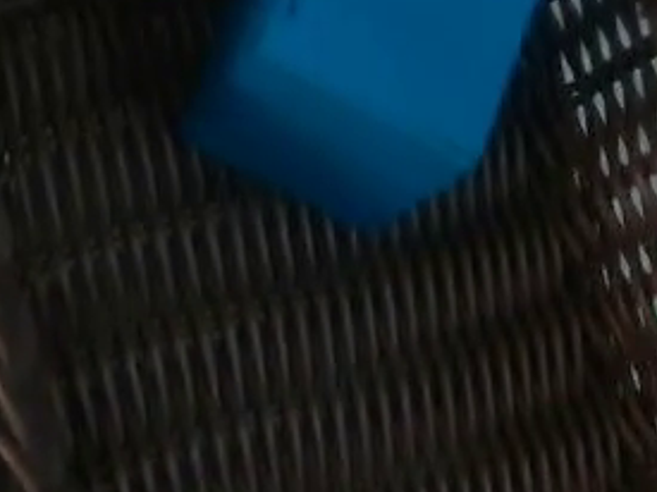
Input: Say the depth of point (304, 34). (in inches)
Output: 10.8
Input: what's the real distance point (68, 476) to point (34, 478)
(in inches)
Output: 2.3
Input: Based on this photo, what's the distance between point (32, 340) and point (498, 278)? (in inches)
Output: 4.4
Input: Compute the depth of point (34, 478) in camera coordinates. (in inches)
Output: 9.4
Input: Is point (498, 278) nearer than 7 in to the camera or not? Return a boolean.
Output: false
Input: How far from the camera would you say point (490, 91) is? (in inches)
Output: 11.3
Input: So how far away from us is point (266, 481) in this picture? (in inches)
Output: 12.4
